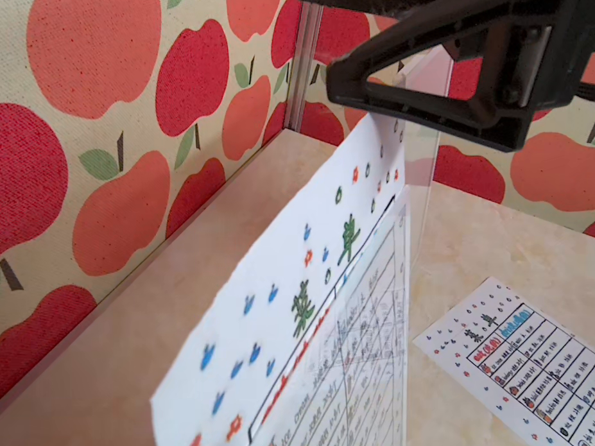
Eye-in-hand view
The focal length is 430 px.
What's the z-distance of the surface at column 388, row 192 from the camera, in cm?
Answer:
19.0 cm
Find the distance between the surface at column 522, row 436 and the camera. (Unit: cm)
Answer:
49.1 cm
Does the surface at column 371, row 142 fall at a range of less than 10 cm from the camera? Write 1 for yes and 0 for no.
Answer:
0
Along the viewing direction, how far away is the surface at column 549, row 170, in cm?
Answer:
87.1 cm
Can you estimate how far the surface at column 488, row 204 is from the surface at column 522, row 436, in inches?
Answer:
17.8 in
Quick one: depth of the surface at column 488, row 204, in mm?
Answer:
854 mm
